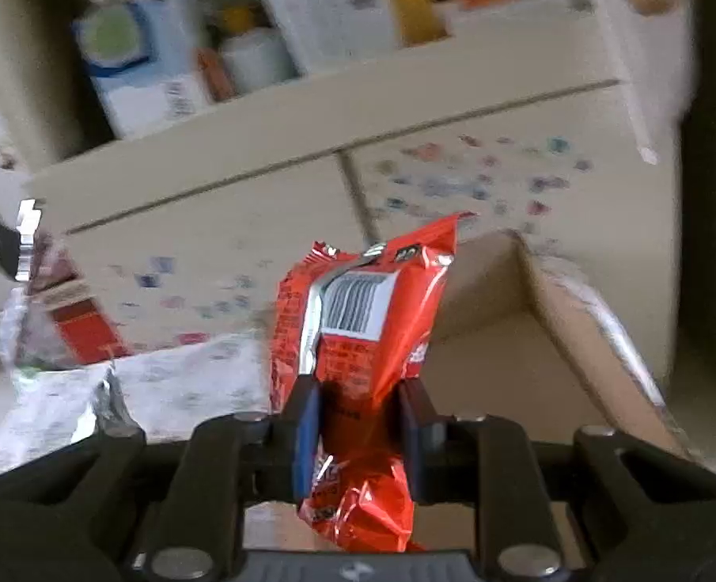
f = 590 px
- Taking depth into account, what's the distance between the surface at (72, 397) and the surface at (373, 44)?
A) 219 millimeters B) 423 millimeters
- B) 423 millimeters
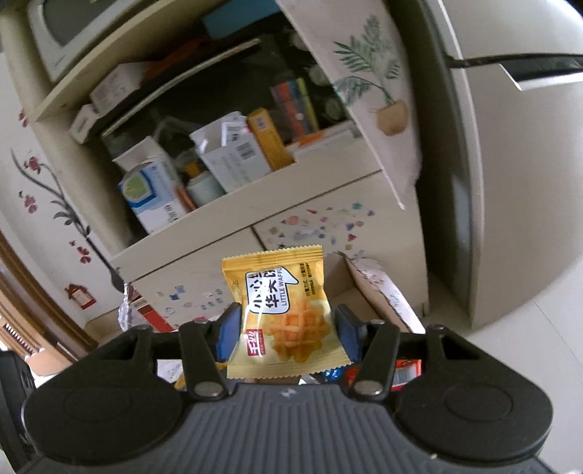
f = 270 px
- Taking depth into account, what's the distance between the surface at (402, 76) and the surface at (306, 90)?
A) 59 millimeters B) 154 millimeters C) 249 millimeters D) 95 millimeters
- B) 154 millimeters
